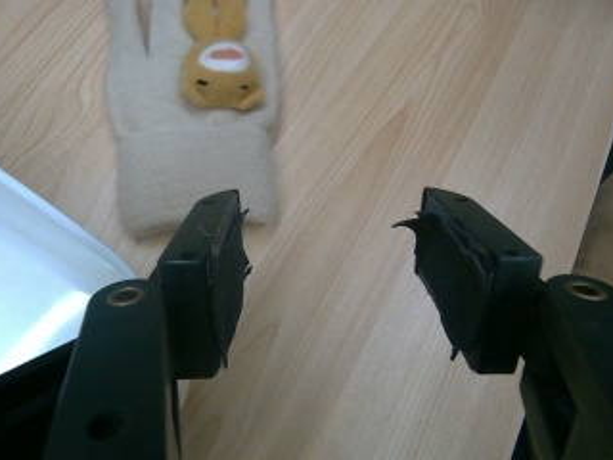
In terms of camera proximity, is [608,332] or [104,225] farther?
[104,225]

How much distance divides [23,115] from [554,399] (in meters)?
0.260

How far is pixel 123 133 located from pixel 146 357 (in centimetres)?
18.3

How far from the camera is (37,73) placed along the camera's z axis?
0.228m

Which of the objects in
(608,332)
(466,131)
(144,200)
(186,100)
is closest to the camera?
(608,332)

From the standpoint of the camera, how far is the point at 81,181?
209 millimetres

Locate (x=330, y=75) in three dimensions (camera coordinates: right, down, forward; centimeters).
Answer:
(1.4, -9.2, 24.7)

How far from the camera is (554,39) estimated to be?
281 millimetres

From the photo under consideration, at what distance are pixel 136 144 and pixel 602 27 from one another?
1.053 feet

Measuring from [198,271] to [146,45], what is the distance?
0.208 meters

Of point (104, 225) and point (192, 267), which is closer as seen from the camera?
point (192, 267)

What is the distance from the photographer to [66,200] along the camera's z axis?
0.674 feet

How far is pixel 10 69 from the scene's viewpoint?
0.227 m

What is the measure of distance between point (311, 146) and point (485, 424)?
6.45 inches

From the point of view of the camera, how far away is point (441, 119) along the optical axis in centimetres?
24.7

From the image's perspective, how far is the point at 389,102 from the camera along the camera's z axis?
0.246 metres

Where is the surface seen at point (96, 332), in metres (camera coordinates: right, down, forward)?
(-0.033, 0.016, 0.064)

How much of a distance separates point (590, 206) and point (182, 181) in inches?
9.09

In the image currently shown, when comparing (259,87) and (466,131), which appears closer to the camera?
(259,87)

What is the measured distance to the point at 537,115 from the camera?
10.16 inches

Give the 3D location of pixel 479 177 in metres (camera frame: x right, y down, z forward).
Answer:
(0.099, -0.030, 0.238)

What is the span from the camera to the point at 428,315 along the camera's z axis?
20.8cm

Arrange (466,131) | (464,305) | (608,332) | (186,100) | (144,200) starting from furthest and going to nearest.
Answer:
(466,131) → (186,100) → (144,200) → (464,305) → (608,332)
